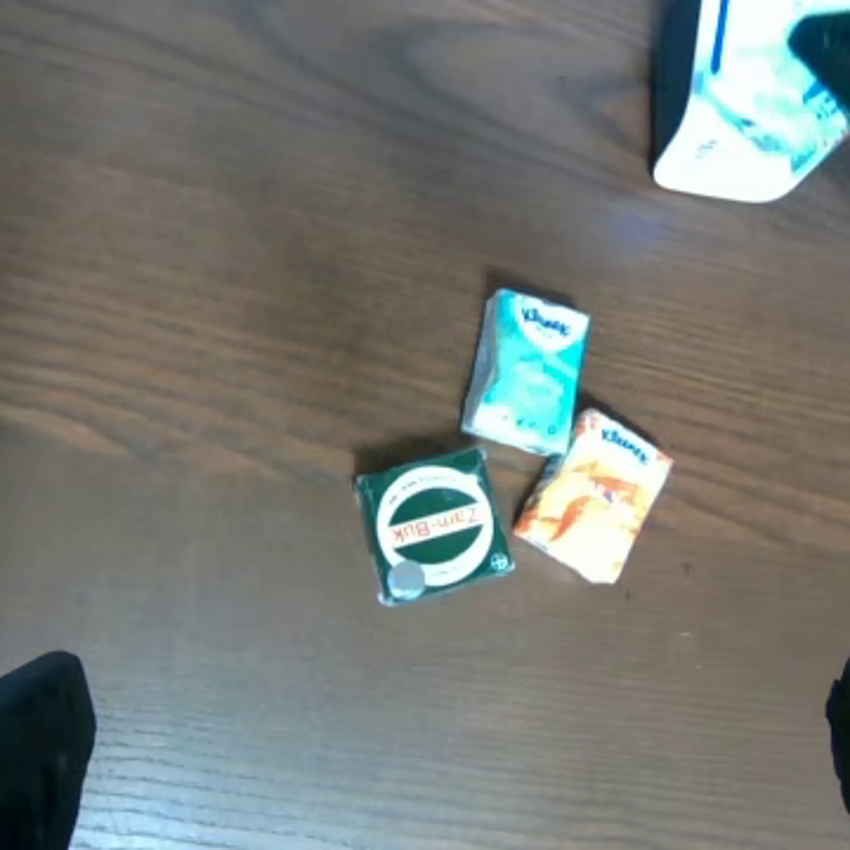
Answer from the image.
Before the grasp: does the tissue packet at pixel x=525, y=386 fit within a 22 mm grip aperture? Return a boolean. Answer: False
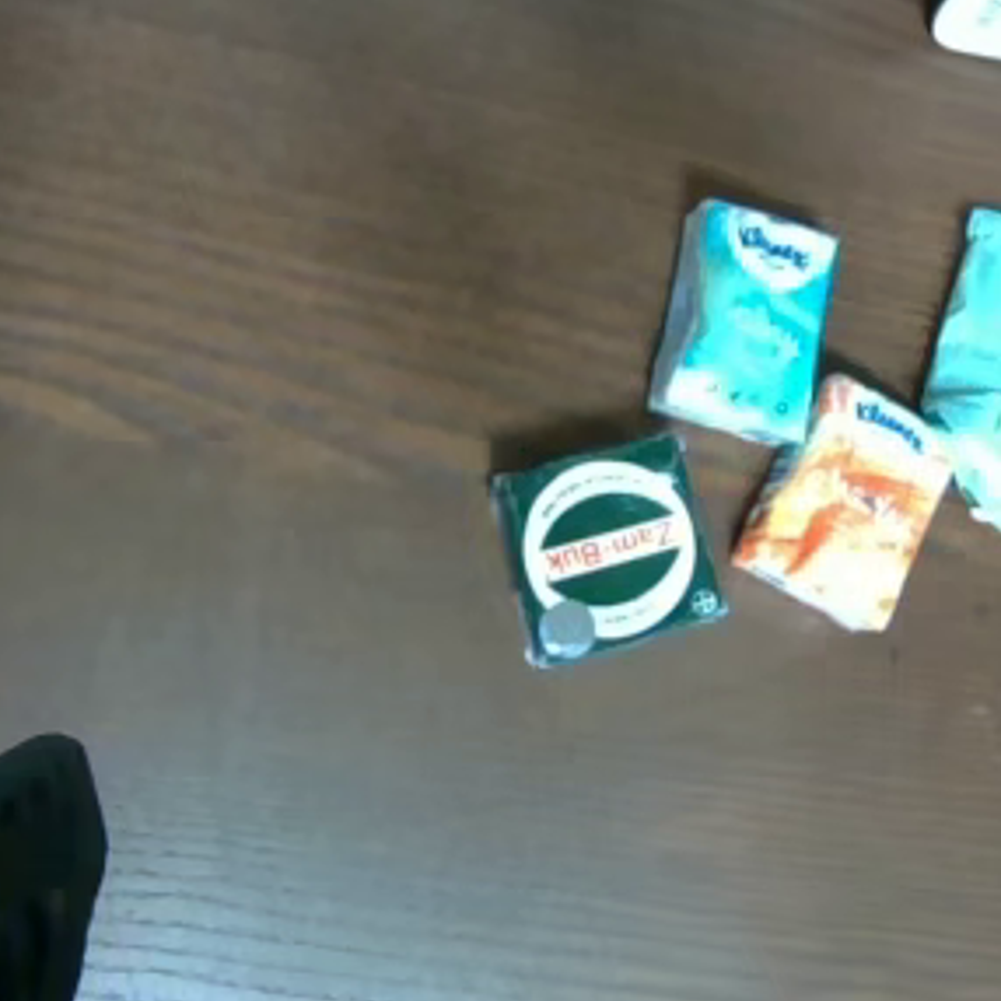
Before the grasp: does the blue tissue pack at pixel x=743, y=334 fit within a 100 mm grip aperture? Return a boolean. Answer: True
